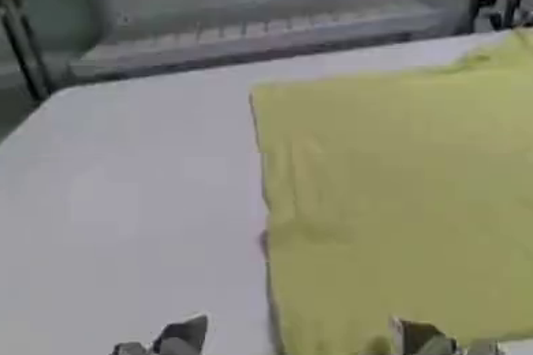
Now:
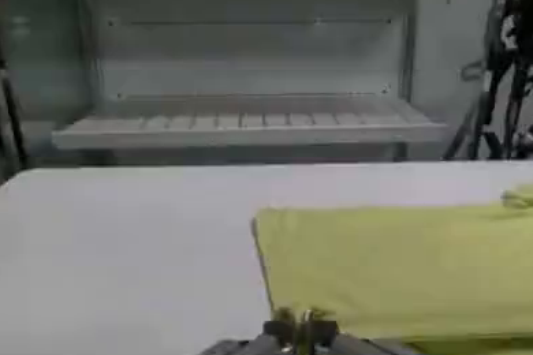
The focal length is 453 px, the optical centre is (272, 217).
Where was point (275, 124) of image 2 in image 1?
[277, 29]
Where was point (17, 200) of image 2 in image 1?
[59, 113]
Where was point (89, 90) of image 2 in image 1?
[97, 17]
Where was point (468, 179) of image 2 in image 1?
[440, 49]
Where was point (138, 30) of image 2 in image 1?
out of view
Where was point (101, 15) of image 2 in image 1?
out of view
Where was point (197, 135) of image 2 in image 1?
[204, 48]
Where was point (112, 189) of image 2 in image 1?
[135, 96]
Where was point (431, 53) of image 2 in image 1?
out of view
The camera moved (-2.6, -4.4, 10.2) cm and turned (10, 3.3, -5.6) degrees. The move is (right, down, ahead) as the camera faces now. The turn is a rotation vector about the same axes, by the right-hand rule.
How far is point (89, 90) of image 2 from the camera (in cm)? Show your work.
Match in image 1: (97, 17)
Lens distortion: small
Without the rotation = (97, 17) rotated by (-10, -3.3, 5.6) degrees = (94, 86)
Disparity in x = 94 - 89 = 5 px, too small to triangulate
Estimated depth ≈ 127.3 cm
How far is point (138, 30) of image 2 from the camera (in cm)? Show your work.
Match in image 1: out of view, so can't triangulate
Estimated depth ≈ 125.6 cm
